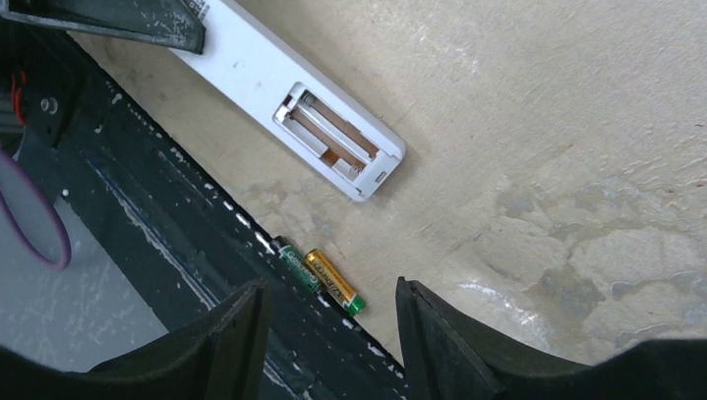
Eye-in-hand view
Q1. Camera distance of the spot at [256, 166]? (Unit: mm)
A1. 262 mm

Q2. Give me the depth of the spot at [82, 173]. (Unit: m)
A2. 0.332 m

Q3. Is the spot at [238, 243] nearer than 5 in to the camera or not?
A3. No

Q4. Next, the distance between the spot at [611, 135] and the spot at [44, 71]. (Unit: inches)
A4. 15.7 in

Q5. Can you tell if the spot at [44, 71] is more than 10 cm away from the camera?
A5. Yes

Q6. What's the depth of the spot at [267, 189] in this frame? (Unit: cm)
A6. 25.9 cm

